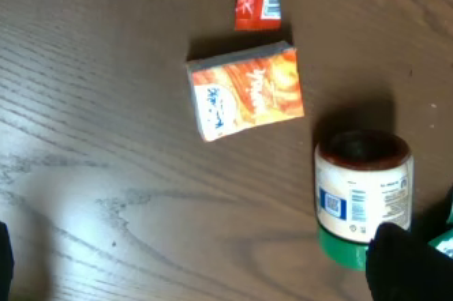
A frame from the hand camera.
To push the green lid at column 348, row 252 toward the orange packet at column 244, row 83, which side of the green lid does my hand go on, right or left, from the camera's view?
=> right
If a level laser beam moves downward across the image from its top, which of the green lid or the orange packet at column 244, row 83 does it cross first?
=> the orange packet
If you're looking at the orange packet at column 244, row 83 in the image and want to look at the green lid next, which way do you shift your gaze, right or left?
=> right
